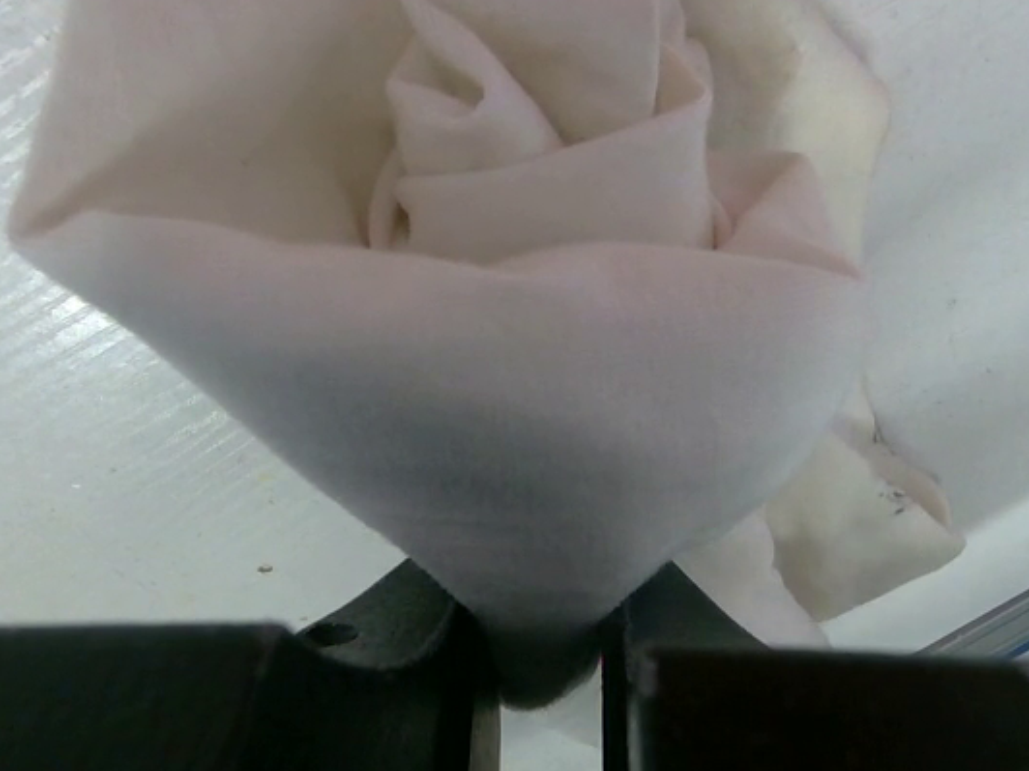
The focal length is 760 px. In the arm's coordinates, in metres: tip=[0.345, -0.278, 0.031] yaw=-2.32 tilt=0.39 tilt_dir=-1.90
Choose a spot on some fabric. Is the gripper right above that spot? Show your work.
Fabric: at (411, 199)
Spot straight below the gripper: (530, 421)
Gap right in the image ≈ -0.020 m
Gap up in the image ≈ 0.061 m
Image right, in the arm's axes = (cos(yaw), sin(yaw)) = (cos(-2.32), sin(-2.32)) = (-0.681, -0.732)
Image up, in the arm's axes = (-sin(yaw), cos(yaw)) = (0.732, -0.681)
Move = gap right × image right + gap up × image up = -0.020 × (-0.681, -0.732) + 0.061 × (0.732, -0.681) = (0.058, -0.027) m
New position = tip + move = (0.345, -0.278) + (0.058, -0.027) = (0.403, -0.305) m
Length of the move = √(0.058² + (-0.027)²) = 0.064 m
Lined up (within 0.02 m)? 0.064 ≥ 0.02, so no
